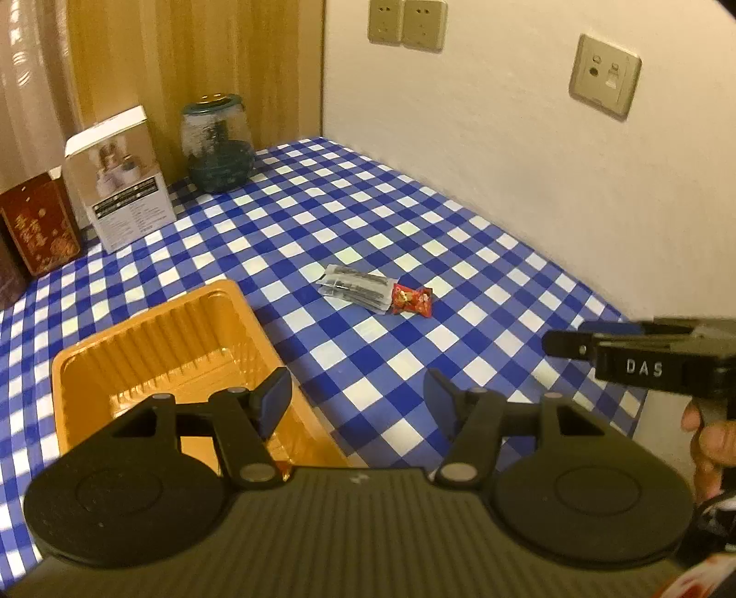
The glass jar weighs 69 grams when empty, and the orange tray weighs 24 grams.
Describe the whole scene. A table with a blue-and-white checked cloth stands against a pale wall, with an orange plastic tray at the front left and a clear packet beside a small red wrapped item near the middle. A white box, a dark red box and a glass jar stand towards the back left. Black gripper parts fill the bottom of the view, and part of a hand shows at the right edge.
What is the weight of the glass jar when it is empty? 69 grams.
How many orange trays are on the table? One.
please estimate depth for the small red wrapped candy seen at 412,301 Approx. 14.4 inches.
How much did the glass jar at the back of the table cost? Can't tell from the photo.
